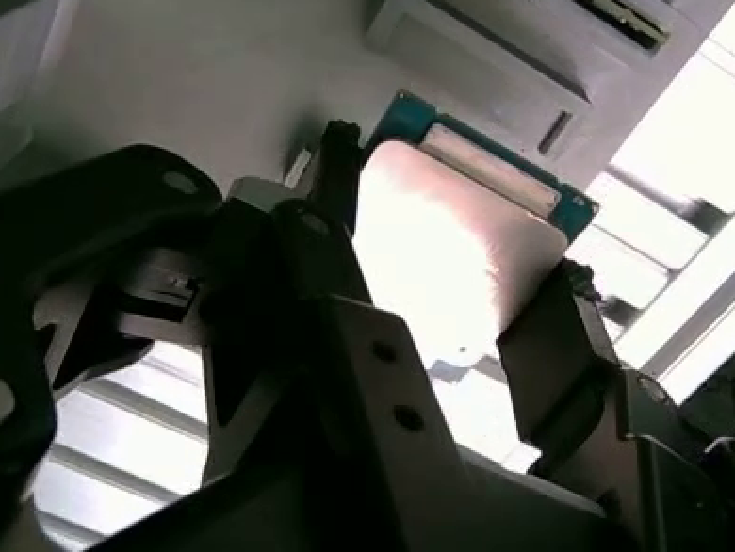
### For this image, determine the depth of point (276, 157).
[A] 0.429 m
[B] 0.210 m
B

### Which is closer to the camera if you compare point (457, 53) and the cpu at (453, 257)?
[A] point (457, 53)
[B] the cpu at (453, 257)
B

### Judging from the image, how far is point (583, 149) from point (711, 451)?
[A] 0.111 m
[B] 0.234 m
[C] 1.038 m
[D] 0.493 m
A

### Which is closer: point (711, 451), point (583, 149)?
[A] point (711, 451)
[B] point (583, 149)
A

### Which is nearest the camera out of point (466, 132) and point (451, 545)?
[A] point (451, 545)
[B] point (466, 132)
A

### Could you estimate how far point (355, 149) is from the camera?
[A] 0.198 m
[B] 0.136 m
B

### What's the 3D distance the cpu at (453, 257) to point (451, 545)?
[A] 0.157 m
[B] 0.574 m
[C] 0.300 m
[D] 0.082 m
D

